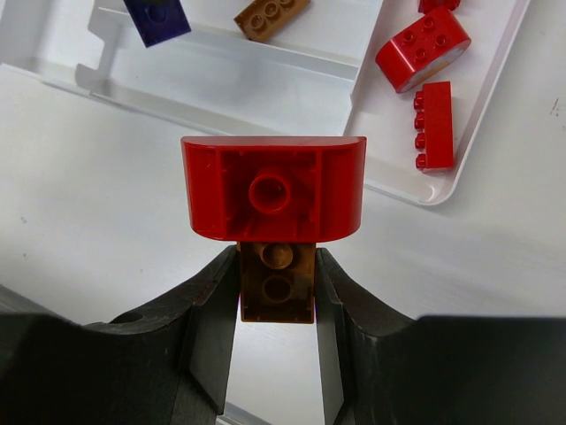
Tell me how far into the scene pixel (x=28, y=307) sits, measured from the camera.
0.394 meters
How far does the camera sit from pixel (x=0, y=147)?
0.403 meters
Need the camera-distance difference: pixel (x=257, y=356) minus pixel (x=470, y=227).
0.046 meters
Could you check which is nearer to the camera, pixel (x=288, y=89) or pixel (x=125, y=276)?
Pixel (x=288, y=89)
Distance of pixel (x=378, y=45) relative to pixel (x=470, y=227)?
0.167 meters
